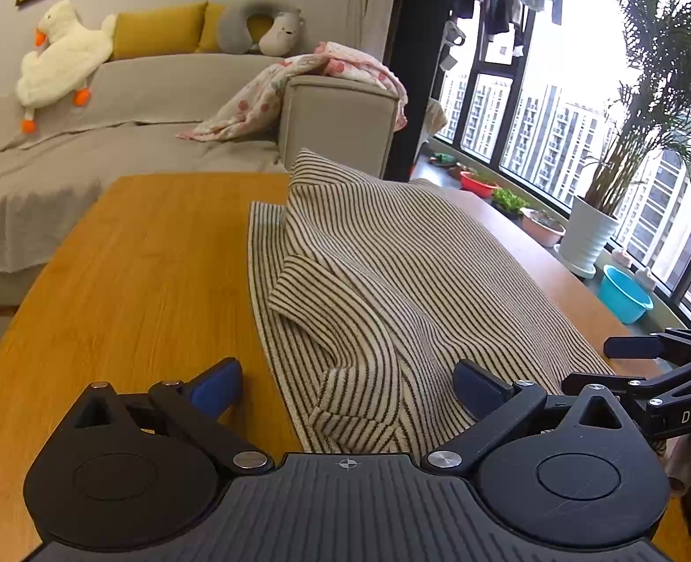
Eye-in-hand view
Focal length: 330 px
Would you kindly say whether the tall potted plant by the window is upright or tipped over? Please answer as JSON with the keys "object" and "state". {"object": "tall potted plant", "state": "upright"}
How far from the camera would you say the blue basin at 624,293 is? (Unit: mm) approximately 1180 mm
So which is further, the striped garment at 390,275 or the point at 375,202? the point at 375,202
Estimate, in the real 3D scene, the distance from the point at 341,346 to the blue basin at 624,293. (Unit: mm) approximately 1714 mm
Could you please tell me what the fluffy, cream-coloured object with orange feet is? It is a plush toy that looks like a duck or goose.
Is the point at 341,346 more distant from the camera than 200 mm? no
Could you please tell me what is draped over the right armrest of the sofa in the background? It is a pale blanket or cloth with a pink and red pattern.
